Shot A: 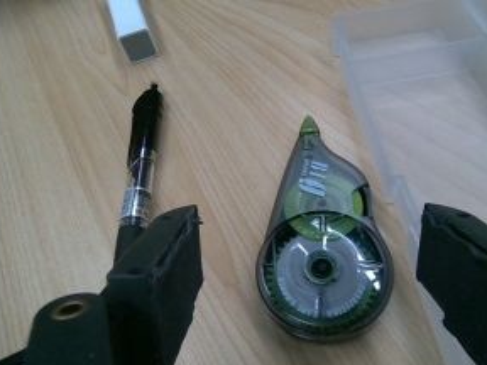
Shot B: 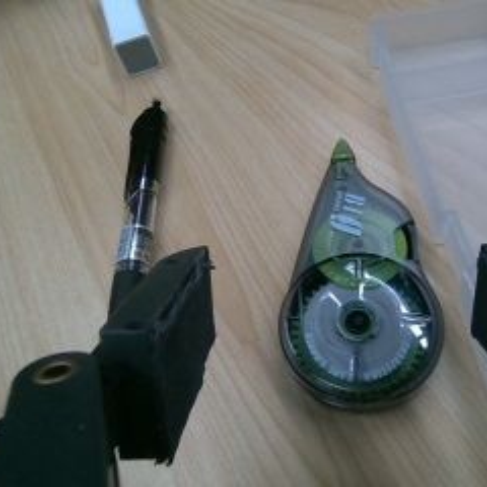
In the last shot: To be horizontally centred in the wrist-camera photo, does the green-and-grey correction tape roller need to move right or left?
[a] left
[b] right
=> a
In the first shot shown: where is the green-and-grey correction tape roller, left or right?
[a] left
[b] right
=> b
